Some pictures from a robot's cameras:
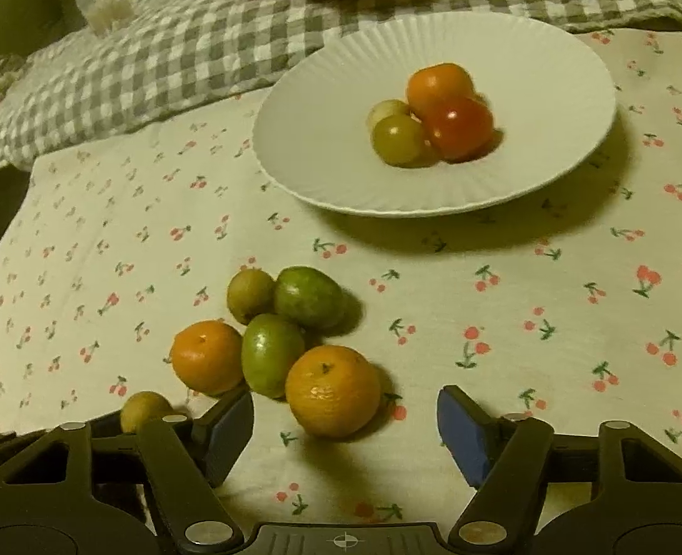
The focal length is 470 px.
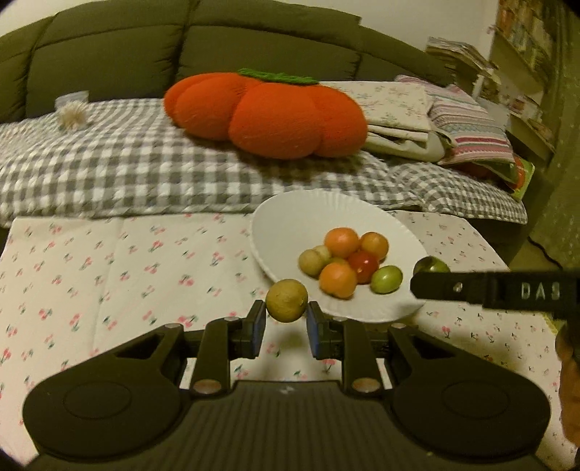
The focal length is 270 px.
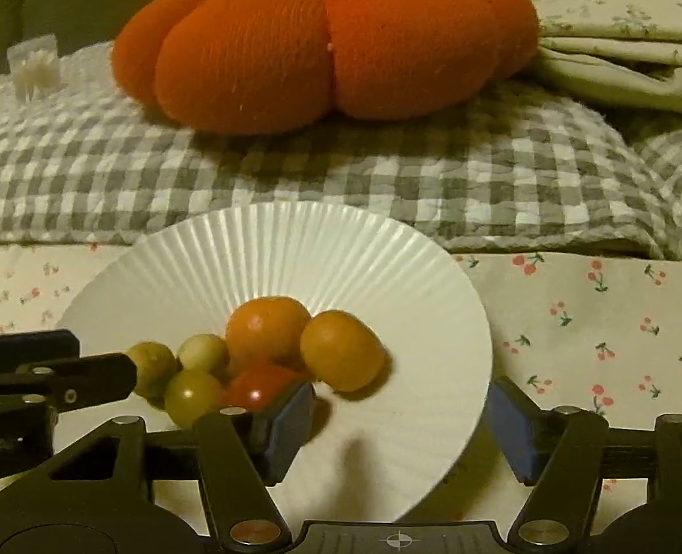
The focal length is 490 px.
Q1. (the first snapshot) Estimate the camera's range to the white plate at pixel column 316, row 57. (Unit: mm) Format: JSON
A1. {"value_mm": 307}

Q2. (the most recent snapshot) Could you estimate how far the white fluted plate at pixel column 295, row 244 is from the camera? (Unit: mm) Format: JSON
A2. {"value_mm": 275}

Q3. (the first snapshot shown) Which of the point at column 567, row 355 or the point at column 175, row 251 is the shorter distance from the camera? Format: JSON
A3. {"value": "point at column 567, row 355"}

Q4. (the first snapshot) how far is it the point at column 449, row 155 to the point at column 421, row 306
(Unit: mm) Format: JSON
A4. {"value_mm": 89}

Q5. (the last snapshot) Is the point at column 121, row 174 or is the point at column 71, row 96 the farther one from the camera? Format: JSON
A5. {"value": "point at column 71, row 96"}

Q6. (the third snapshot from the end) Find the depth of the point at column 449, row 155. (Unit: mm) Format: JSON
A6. {"value_mm": 240}

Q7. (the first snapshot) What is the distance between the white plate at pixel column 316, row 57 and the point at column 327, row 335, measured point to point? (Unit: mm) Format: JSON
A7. {"value_mm": 208}

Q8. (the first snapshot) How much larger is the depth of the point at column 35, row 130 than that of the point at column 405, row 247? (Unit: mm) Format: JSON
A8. {"value_mm": 224}

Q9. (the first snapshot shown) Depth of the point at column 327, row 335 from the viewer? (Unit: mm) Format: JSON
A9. {"value_mm": 210}

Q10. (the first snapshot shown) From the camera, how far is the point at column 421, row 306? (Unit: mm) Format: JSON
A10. {"value_mm": 204}

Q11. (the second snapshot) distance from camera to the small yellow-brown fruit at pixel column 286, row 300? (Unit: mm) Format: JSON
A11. {"value_mm": 141}

